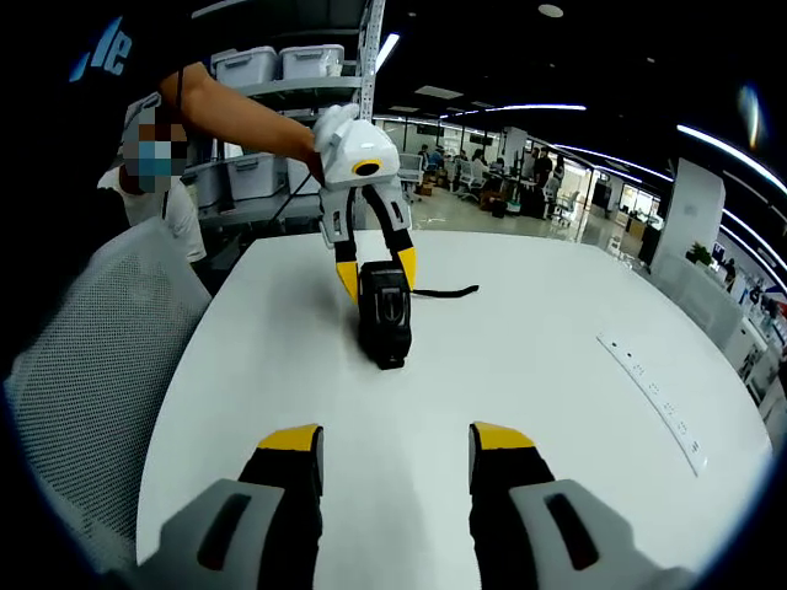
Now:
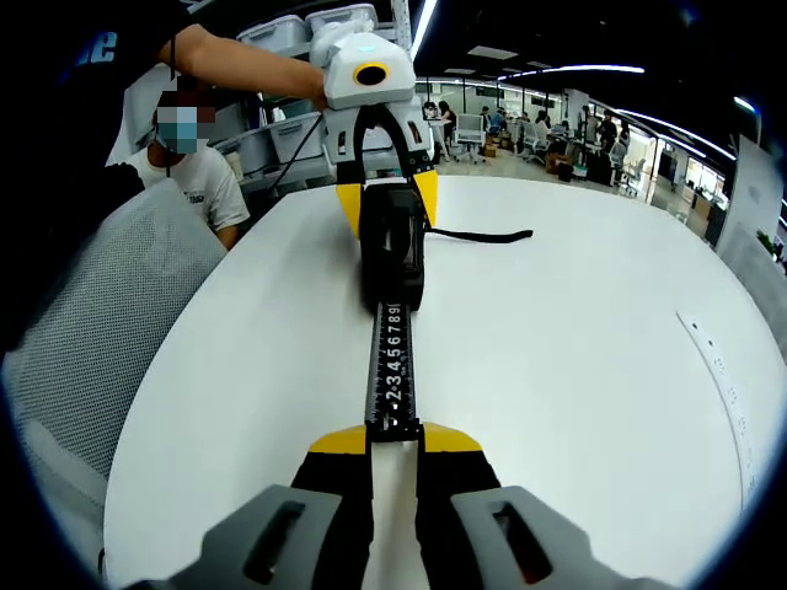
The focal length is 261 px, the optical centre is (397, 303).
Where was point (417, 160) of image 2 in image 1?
[400, 238]
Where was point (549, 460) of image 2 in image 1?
hidden
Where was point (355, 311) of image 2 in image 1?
[352, 360]
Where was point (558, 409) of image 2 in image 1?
[513, 413]
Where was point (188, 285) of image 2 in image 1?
[175, 329]
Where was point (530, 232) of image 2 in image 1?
[477, 287]
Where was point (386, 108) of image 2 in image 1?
[373, 189]
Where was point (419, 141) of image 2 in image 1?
[401, 221]
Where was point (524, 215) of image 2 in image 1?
[471, 267]
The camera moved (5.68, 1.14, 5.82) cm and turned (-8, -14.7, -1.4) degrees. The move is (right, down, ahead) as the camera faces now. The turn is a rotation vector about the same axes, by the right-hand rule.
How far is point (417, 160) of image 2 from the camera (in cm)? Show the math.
Match in image 1: (400, 238)
Lens distortion: too large to triangulate
Depth by eye: about 19.5 cm
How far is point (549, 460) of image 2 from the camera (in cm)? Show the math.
Match in image 1: hidden, so can't triangulate
Depth by eye: about 10.7 cm
